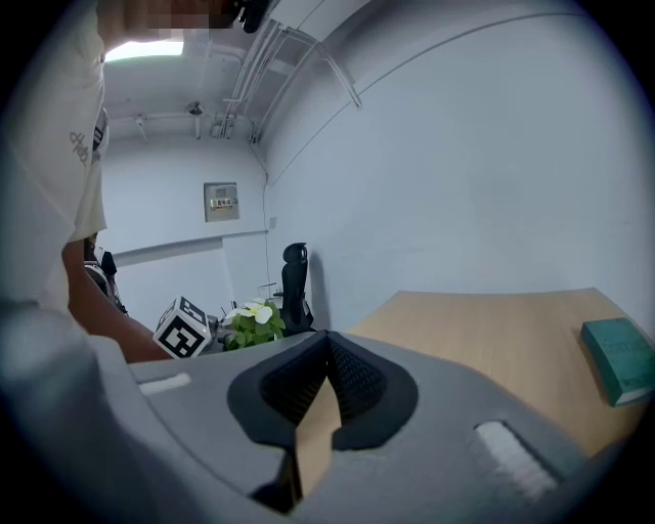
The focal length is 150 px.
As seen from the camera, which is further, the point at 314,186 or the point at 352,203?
the point at 314,186

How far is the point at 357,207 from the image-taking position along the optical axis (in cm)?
98.4

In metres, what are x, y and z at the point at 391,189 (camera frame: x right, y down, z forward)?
(0.359, -0.383, 0.785)

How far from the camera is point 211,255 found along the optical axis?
165.5cm

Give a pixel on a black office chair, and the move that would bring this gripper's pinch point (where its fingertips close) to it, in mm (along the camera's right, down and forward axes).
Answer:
[295, 287], offset (-247, 176, 1117)

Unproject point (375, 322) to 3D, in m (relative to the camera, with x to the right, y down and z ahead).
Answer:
(0.179, 0.239, 0.538)

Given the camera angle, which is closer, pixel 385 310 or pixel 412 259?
pixel 385 310

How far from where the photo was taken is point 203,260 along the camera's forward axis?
1594mm

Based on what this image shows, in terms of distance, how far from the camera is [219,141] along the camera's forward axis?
5.334ft

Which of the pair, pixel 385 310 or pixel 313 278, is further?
pixel 313 278

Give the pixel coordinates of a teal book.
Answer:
(620,358)

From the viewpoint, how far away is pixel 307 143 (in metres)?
1.238

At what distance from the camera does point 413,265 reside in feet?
2.516

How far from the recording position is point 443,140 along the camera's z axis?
512 millimetres

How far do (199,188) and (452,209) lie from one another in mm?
2449

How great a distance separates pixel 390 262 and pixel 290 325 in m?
0.893

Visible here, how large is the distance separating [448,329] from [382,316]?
249 millimetres

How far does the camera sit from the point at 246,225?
6.108 feet

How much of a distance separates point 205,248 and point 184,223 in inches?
15.24
